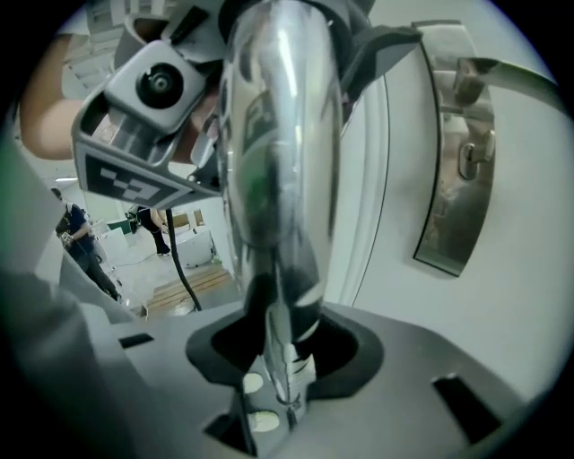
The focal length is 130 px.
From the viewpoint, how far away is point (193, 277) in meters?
1.544

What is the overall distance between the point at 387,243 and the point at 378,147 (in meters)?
0.130

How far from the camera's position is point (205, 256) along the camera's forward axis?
185.7cm

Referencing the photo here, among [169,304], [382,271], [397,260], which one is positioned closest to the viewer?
[397,260]

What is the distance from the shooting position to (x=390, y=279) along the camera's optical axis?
0.566ft

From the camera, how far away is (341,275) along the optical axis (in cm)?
23.5

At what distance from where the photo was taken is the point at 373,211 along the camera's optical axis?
16.9 cm

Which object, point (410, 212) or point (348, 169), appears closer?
point (410, 212)

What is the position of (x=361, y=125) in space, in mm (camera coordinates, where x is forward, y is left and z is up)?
(137, -97, 137)

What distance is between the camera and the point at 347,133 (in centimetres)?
15.1

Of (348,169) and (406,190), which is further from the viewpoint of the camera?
(348,169)

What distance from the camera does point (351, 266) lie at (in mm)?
217

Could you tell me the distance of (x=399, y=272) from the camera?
15.9 cm

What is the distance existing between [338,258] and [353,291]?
0.247ft

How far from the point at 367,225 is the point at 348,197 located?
0.161 feet

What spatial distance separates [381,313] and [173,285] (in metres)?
2.000

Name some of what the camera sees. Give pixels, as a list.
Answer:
- shiny metal vacuum wand (278, 178)

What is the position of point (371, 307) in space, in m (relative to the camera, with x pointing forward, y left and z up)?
(0.208, -0.157, -0.144)
